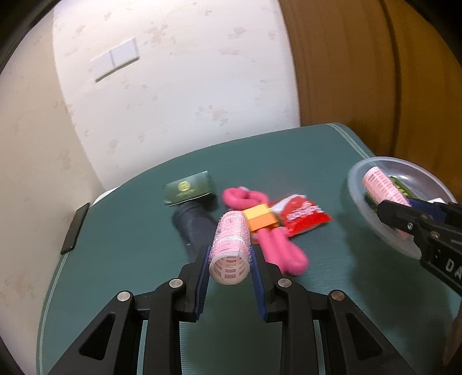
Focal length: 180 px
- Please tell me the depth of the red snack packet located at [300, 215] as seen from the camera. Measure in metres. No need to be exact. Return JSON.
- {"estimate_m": 0.20}
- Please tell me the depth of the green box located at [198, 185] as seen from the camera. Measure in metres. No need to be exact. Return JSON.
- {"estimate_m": 0.22}
